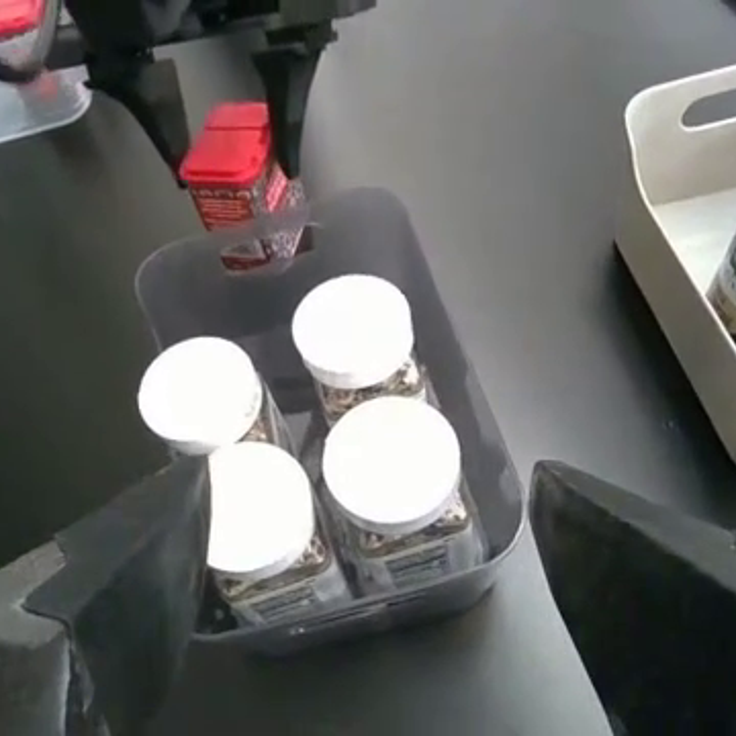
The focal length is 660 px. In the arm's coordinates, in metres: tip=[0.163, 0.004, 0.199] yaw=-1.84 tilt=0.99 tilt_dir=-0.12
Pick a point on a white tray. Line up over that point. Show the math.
White tray: at (690, 187)
Going straight down, the gripper lands at: (444, 692)
Offset right in the image ≈ 0.168 m
Offset up in the image ≈ 0.255 m
Image right, in the arm's axes = (cos(yaw), sin(yaw)) = (cos(-1.84), sin(-1.84)) = (-0.266, -0.964)
Image up, in the arm's axes = (-sin(yaw), cos(yaw)) = (0.964, -0.266)
Move = offset right × image right + offset up × image up = 0.168 × (-0.266, -0.964) + 0.255 × (0.964, -0.266) = (0.201, -0.230) m
New position = tip + move = (0.163, 0.004) + (0.201, -0.230) = (0.364, -0.226) m
Length of the move = √(0.201² + (-0.230)²) = 0.305 m
Lined up before the move (within 0.02 m)? 0.305 ≥ 0.02, so no
